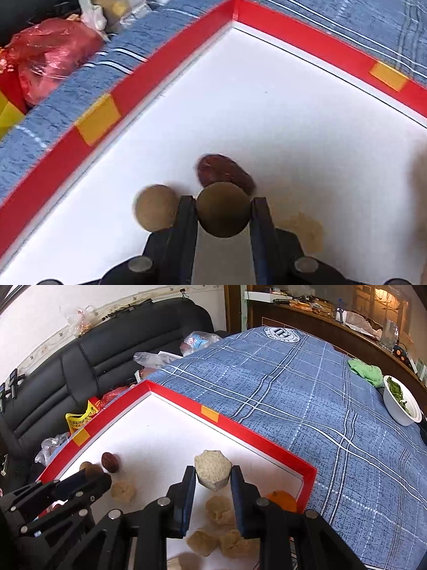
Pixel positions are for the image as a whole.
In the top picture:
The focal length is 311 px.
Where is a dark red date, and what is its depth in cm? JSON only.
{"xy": [224, 170], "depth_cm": 14.2}
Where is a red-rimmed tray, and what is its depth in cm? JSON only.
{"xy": [146, 92], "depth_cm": 17.4}
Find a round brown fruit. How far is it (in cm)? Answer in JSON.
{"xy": [223, 210], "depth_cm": 10.8}
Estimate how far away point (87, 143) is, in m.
0.145
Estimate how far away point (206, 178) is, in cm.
14.0
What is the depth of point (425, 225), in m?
0.146
